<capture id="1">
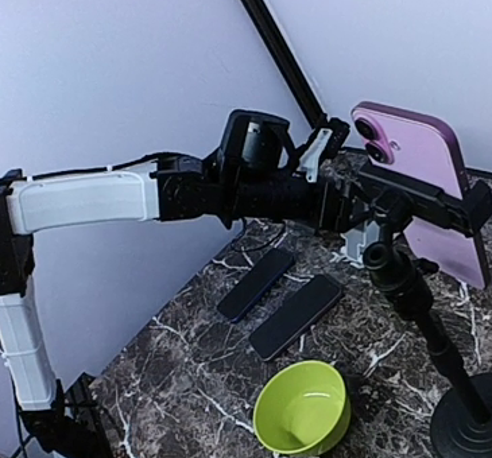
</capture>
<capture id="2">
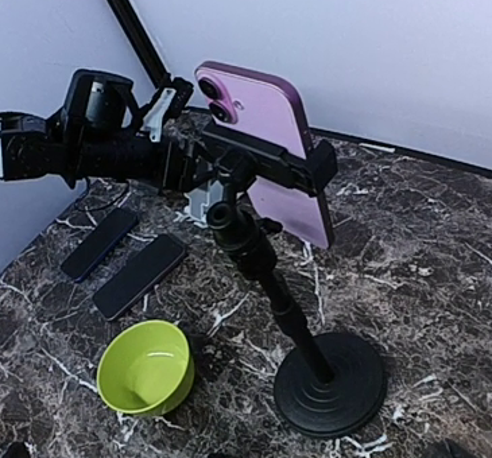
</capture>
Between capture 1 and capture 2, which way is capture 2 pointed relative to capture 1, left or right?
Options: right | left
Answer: right
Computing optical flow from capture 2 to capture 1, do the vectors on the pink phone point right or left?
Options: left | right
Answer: right
